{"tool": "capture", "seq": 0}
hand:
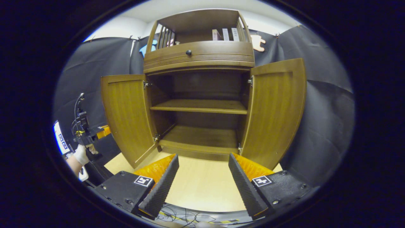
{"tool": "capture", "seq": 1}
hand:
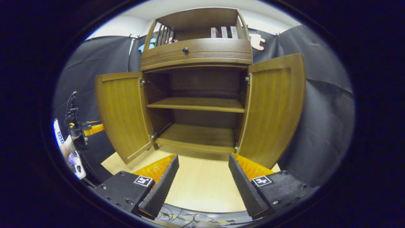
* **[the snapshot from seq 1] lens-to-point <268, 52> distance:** 27.5in.
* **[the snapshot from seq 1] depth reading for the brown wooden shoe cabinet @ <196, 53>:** 13.3in.
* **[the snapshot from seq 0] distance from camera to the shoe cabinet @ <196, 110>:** 17.1in.
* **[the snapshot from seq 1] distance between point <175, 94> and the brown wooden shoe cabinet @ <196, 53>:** 16.6in.
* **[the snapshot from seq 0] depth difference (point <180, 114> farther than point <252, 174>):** 27.3in.
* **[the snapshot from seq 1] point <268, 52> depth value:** 27.6in.
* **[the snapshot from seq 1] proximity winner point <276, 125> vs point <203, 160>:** Point <276, 125>.
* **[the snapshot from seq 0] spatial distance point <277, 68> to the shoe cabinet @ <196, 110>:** 14.0in.
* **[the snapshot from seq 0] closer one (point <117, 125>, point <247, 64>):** Point <117, 125>.
